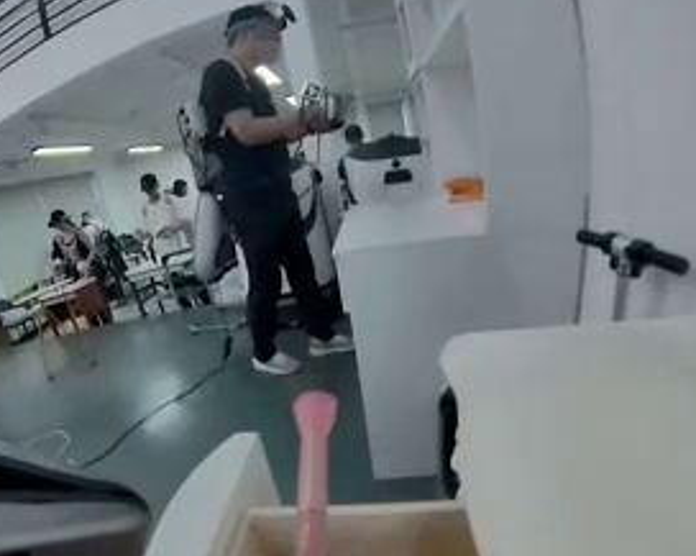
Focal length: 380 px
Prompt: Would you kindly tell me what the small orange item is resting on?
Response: The small orange item is on the white counter.

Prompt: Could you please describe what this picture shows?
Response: A tilted view of an indoor workspace shows a man in dark clothes with a backpack and headgear standing by a white counter, with other people and tables in the background and a pink object in the foreground.

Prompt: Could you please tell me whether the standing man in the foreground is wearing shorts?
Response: No, he is wearing long dark trousers.

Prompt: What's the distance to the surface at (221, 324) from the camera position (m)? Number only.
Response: 2.75

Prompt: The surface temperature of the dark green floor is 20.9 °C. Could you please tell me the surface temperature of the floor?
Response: The floor's surface temperature is 20.9 °C.

